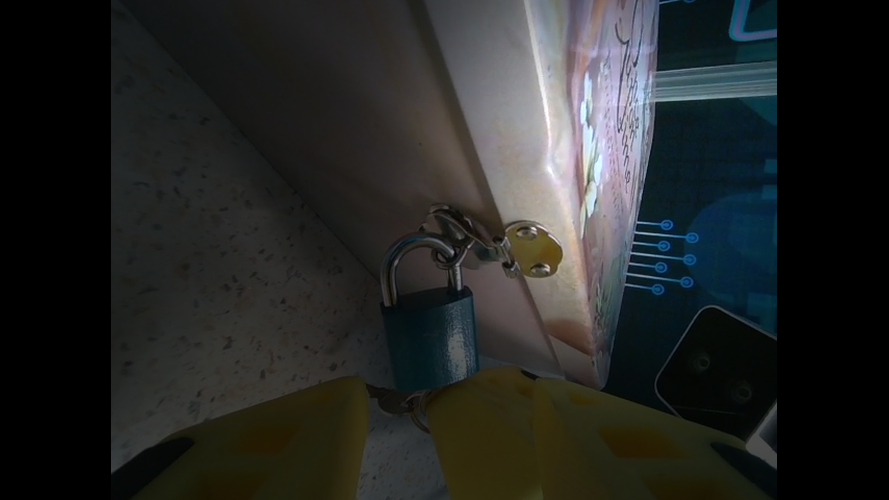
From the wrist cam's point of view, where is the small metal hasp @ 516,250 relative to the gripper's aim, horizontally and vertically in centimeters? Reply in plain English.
About 1.6cm to the right and 2.8cm up.

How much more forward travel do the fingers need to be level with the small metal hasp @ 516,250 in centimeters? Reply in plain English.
Approximately 1.9cm.

